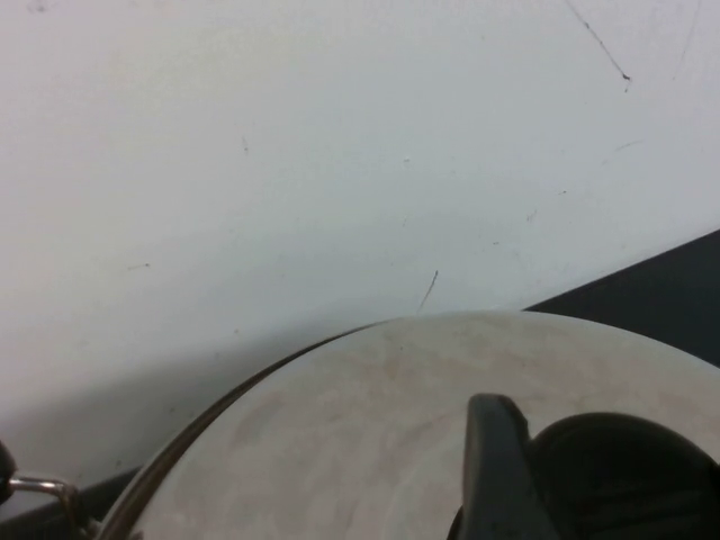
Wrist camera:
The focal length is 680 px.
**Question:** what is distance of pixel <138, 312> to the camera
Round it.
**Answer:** Roughly 31 centimeters.

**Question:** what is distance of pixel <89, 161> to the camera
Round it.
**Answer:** Roughly 26 centimeters.

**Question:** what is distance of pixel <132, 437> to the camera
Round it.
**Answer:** Roughly 36 centimeters.

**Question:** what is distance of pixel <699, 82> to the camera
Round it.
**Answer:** Roughly 41 centimeters.

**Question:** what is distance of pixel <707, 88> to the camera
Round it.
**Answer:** Roughly 42 centimeters.

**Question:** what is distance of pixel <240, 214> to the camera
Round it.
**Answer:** Roughly 31 centimeters.

